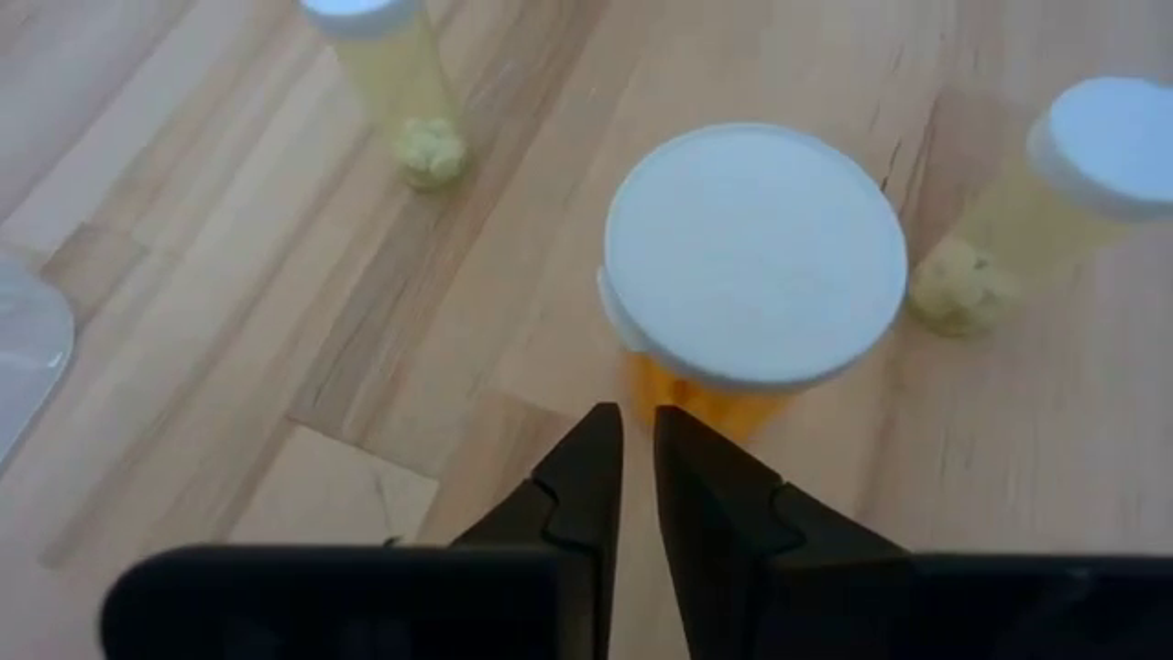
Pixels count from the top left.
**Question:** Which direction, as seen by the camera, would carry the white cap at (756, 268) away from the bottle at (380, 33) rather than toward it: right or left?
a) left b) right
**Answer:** b)

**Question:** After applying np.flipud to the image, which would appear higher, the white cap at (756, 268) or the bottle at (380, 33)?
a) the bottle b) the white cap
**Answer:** b)

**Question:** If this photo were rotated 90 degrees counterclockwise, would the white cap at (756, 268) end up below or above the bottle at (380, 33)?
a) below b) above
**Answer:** b)

